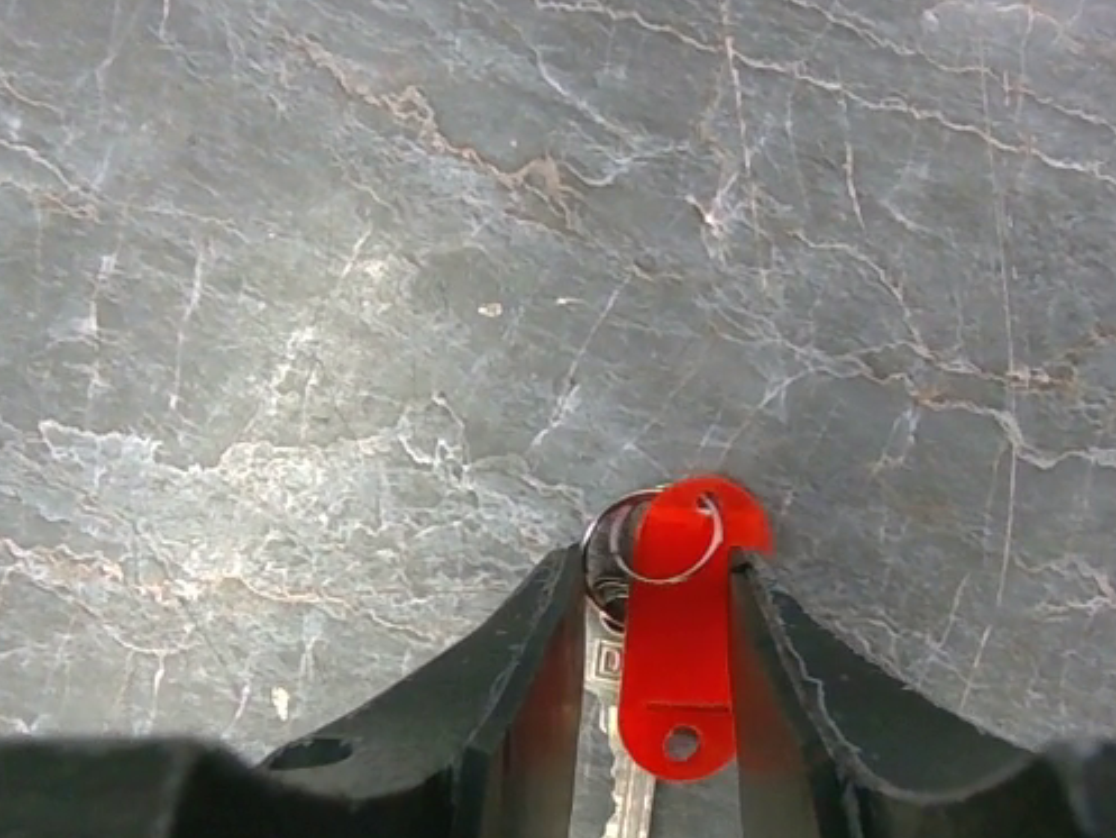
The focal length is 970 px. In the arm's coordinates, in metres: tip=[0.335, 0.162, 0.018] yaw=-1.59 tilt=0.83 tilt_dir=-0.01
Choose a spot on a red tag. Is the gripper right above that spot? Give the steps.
Red tag: at (672, 697)
Where the gripper would land: (654, 564)
Error right in the image: about 0.003 m
Error up in the image: about -0.021 m
Image right, in the arm's axes = (cos(yaw), sin(yaw)) = (cos(-1.59), sin(-1.59)) = (-0.019, -1.000)
Image up, in the arm's axes = (-sin(yaw), cos(yaw)) = (1.000, -0.019)
Move = error right * image right + error up * image up = 0.003 * (-0.019, -1.000) + (-0.021) * (1.000, -0.019) = (-0.021, -0.003) m
Target = tip + move = (0.335, 0.162) + (-0.021, -0.003) = (0.314, 0.159) m
Distance to move = sqrt((-0.021)^2 + (-0.003)^2) = 0.021 m
Lined up (within 0.02 m)? 0.021 >= 0.02, so no
